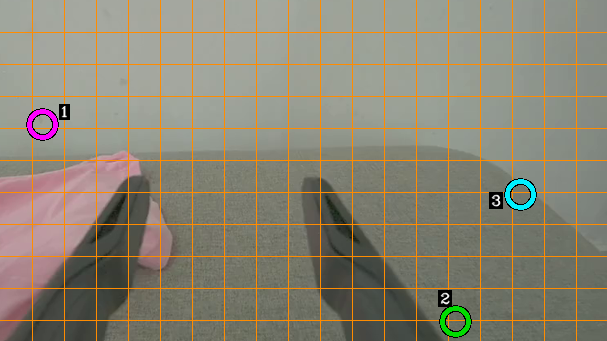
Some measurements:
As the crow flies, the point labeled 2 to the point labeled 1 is 53 centimeters.
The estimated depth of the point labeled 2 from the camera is 28 centimeters.
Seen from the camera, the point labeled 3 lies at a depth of 45 centimeters.
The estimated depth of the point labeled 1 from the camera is 51 centimeters.
